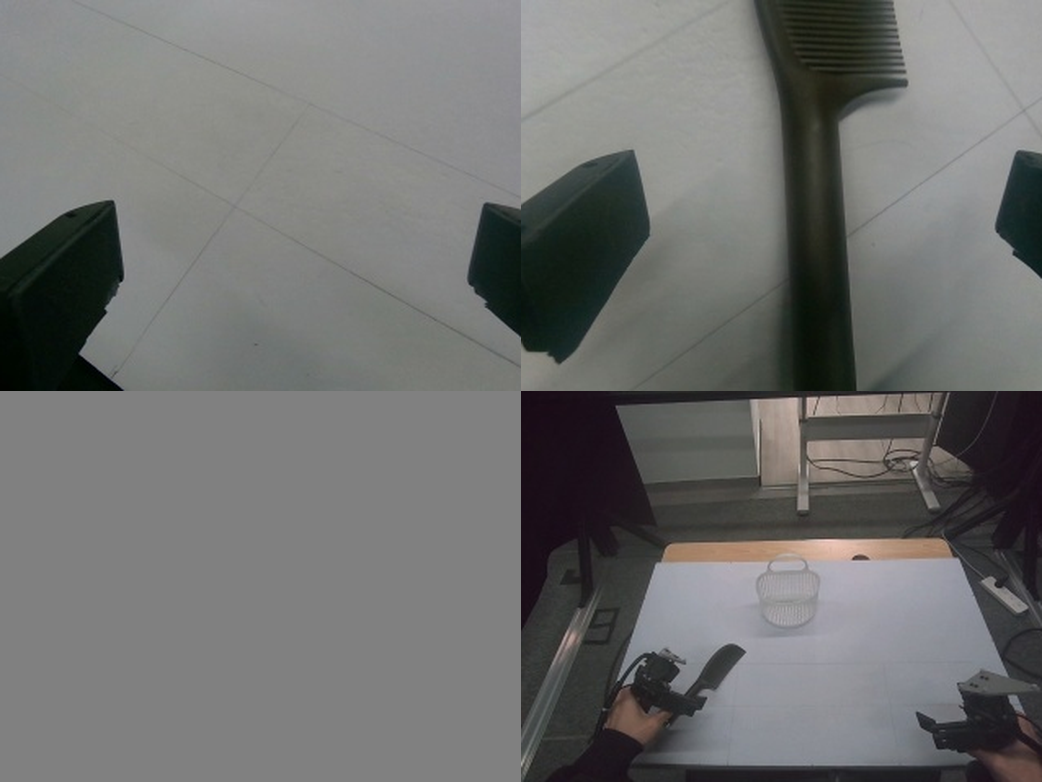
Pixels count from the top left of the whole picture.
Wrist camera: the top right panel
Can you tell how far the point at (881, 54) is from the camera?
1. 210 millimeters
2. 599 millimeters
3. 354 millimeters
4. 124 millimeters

4

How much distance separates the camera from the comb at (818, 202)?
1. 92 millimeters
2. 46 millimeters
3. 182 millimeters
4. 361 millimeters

1

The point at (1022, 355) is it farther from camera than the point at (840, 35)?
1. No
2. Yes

2

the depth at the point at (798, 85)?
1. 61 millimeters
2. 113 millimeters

2

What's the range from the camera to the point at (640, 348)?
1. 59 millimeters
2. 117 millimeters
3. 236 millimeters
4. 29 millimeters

2

